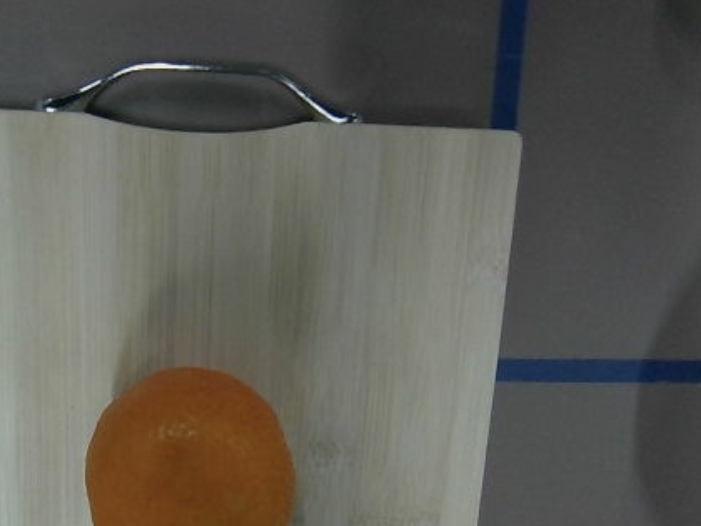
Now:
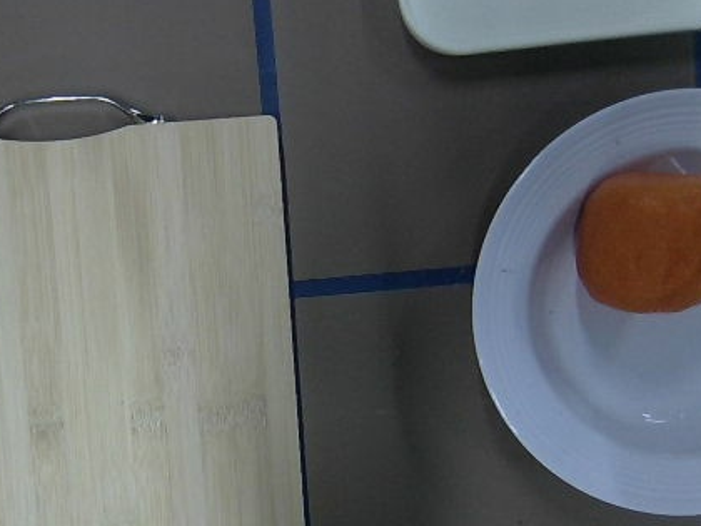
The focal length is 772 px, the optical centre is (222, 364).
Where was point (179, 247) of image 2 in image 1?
[356, 309]
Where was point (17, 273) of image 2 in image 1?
[118, 321]
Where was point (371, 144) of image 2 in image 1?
[643, 186]
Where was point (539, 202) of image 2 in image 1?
out of view
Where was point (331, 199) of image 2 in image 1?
[572, 258]
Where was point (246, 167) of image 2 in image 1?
[469, 204]
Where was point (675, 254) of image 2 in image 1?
out of view
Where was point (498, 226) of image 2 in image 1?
out of view
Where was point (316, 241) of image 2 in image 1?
[540, 313]
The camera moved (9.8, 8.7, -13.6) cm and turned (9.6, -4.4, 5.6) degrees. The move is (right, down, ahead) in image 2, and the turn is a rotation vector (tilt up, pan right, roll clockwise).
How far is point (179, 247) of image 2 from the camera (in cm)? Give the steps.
Same point in image 1: (356, 309)
Lens distortion: small
Without the rotation = (356, 309) rotated by (-9.6, 4.4, -5.6) degrees = (418, 423)
Disparity in x = 418 - 179 = 239 px
Pixels from centre = 418 - 222 = 196 px
Depth = (focal length · move right - pixels from centre · move ahead) / disparity = (772 · 9.8 - 196 · (-13.6)) / 239 = (7565.6 - (-2665.6)) / 239 = 10231.2 / 239 = 42.8 cm
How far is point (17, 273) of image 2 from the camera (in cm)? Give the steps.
Same point in image 1: (118, 321)
Lens distortion: small
Without the rotation = (118, 321) rotated by (-9.6, 4.4, -5.6) degrees = (180, 458)
Disparity in y = 458 - 273 = 185 px
Pixels from centre = 458 - 364 = 94 px
Depth = (focal length · move down - pixels from centre · move ahead) / disparity = (772 · 8.7 - 94 · (-13.6)) / 185 = (6716.4 - (-1278.4)) / 185 = 7994.8 / 185 = 43.2 cm
